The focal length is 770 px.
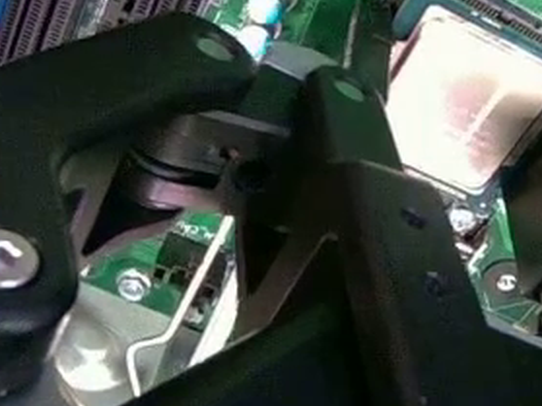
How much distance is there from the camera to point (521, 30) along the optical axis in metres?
0.138

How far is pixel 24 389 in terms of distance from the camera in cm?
7.3

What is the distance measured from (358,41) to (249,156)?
0.106ft

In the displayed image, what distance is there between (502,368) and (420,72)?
78 mm

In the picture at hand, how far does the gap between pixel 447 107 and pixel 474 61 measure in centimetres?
1.1

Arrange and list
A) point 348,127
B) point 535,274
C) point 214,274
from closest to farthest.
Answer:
point 348,127 → point 535,274 → point 214,274

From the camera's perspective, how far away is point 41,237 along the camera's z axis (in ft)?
0.244

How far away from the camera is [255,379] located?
2.79 inches

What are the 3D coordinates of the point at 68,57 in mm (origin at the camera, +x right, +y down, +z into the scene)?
(-24, -18, 98)

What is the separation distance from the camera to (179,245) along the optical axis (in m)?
0.183

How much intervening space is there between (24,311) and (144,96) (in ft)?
0.118

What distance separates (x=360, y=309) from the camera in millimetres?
78

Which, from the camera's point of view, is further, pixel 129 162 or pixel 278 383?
pixel 129 162

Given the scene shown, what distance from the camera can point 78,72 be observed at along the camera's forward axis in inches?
3.76

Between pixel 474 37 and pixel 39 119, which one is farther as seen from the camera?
pixel 474 37

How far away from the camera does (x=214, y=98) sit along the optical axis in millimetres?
105

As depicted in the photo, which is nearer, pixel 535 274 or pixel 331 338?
pixel 331 338

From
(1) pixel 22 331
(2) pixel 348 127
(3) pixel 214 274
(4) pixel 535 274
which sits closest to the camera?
(1) pixel 22 331

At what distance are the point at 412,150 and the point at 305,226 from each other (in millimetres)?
58

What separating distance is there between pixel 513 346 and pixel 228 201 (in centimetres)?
4.8

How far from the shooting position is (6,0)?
0.142 metres

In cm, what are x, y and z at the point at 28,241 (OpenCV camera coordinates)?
(-2.1, 0.3, 7.3)

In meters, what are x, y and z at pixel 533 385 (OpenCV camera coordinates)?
(0.029, 0.020, 0.082)
